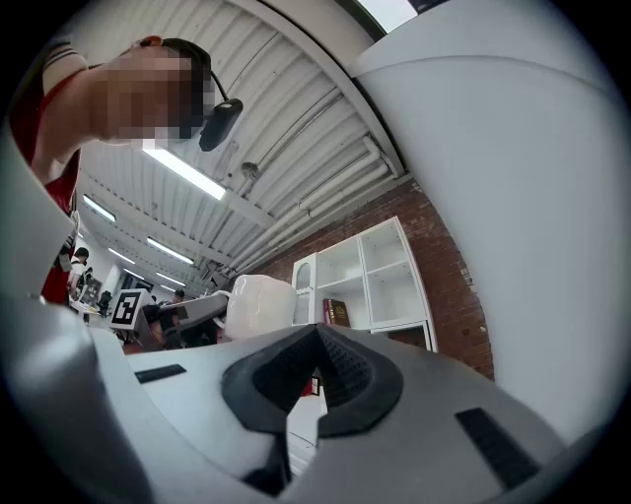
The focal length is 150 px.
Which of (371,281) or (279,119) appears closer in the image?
(371,281)

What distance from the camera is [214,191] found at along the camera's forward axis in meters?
1.485

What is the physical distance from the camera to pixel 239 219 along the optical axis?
95.13 inches

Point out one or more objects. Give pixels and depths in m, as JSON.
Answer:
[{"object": "shelf", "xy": [379, 270], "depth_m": 0.857}, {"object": "cup", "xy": [259, 306], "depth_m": 0.176}]

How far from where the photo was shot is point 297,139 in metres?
1.396

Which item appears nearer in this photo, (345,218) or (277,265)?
(345,218)

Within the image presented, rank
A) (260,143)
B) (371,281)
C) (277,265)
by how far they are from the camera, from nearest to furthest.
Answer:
(371,281) < (260,143) < (277,265)

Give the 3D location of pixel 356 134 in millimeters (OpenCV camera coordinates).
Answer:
(425, -1236, 1321)

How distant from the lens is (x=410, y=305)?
0.832 meters

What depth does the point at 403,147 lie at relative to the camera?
1.030 metres

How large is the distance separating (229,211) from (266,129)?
1.489 meters

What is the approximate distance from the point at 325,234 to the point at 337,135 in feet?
3.862

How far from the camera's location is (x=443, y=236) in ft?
2.983

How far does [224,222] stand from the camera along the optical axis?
2.505m

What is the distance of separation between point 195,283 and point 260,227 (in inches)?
188.33

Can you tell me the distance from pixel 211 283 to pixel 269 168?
141.14 inches

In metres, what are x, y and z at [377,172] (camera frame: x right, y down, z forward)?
(0.573, -0.734, 1.257)

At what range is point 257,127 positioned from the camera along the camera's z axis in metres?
1.259
